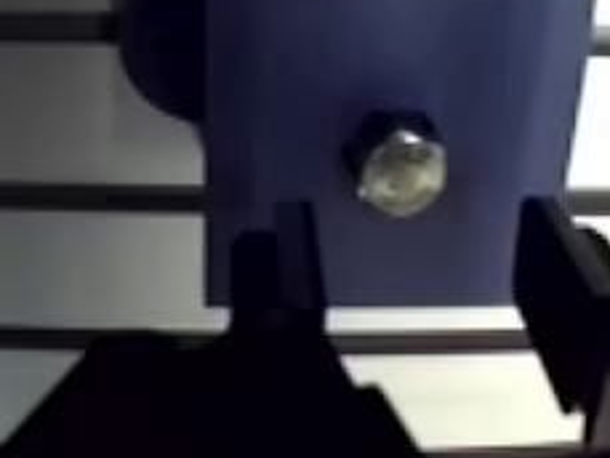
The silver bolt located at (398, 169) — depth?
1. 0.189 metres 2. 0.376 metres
1
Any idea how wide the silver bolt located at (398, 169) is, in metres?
0.017 metres.
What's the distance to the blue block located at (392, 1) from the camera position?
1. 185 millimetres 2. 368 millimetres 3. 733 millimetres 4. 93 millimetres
1
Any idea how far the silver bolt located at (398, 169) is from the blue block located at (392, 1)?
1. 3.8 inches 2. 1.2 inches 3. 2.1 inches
2
